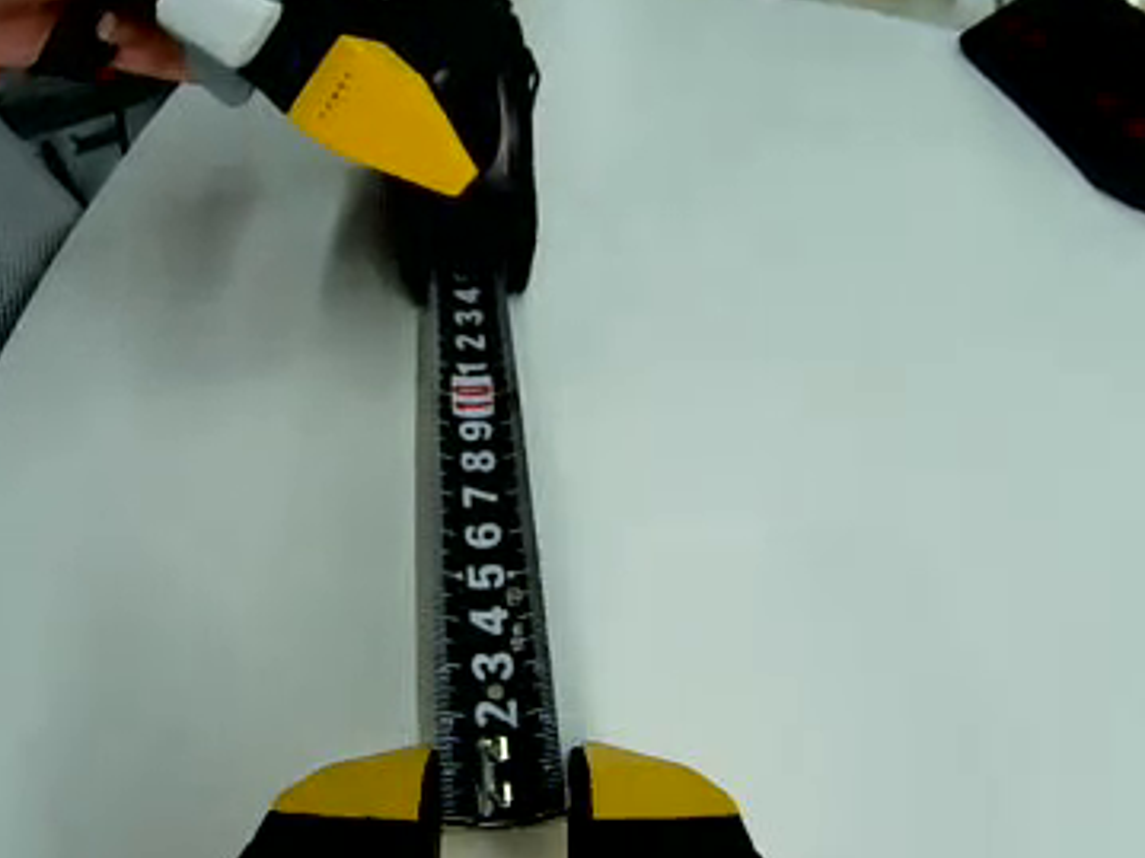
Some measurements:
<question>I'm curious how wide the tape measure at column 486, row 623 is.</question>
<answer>~0.9 inches</answer>
